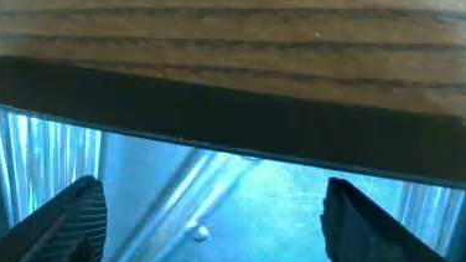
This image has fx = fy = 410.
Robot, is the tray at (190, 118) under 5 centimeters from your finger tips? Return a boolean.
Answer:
true
